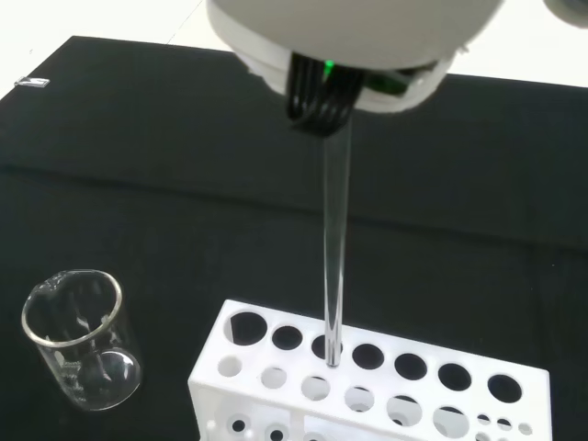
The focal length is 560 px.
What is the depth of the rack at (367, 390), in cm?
37.5
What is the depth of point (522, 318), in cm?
51.2
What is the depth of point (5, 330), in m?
0.503
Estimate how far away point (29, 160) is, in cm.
68.0
